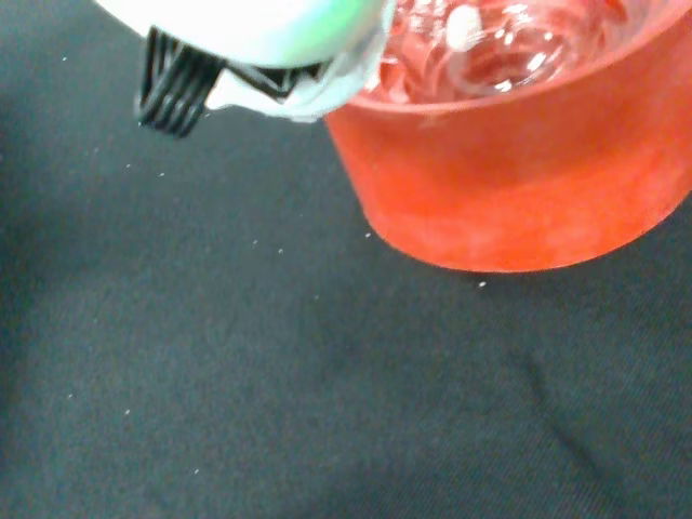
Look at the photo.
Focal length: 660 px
How far is the surface at [652, 202] from me, looking through this camera?
5.9 inches

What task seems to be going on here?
Possibly reaching toward the red container

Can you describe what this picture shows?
A red, round, open container with something clear and shiny inside sits on a dark cloth dotted with small white specks, with a pale gripper with black ribbed parts reaching in from the top.

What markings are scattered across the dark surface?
Small white specks

What's farther from the viewpoint: the point at [519, 183] or the surface at [217, 216]?
the surface at [217, 216]

